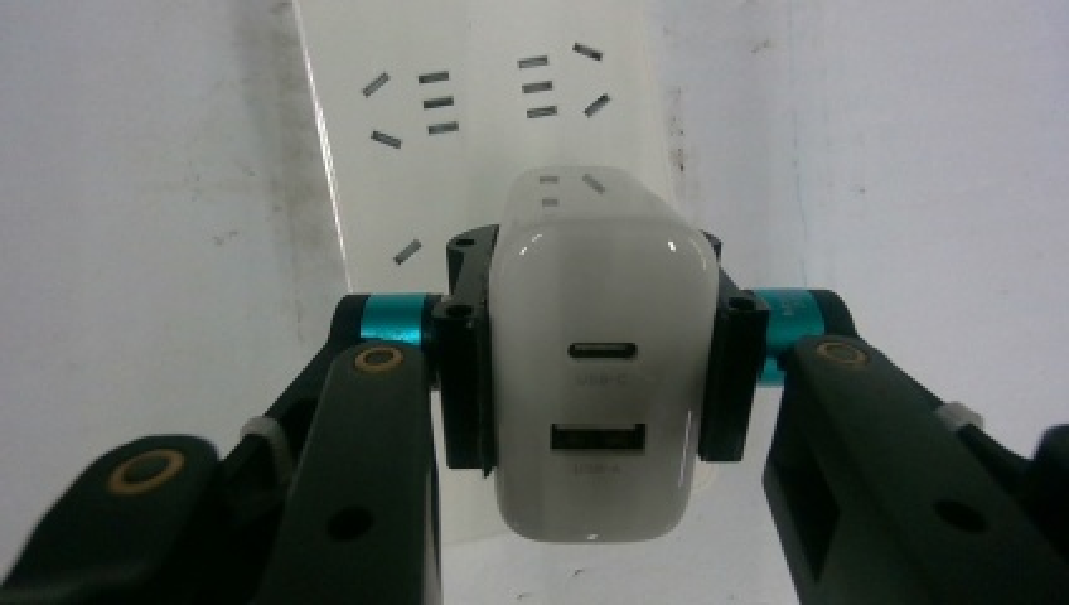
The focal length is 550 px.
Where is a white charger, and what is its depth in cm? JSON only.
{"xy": [603, 366], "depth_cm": 8.4}
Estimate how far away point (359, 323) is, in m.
0.089
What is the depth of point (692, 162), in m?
0.173
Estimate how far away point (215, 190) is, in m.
0.160
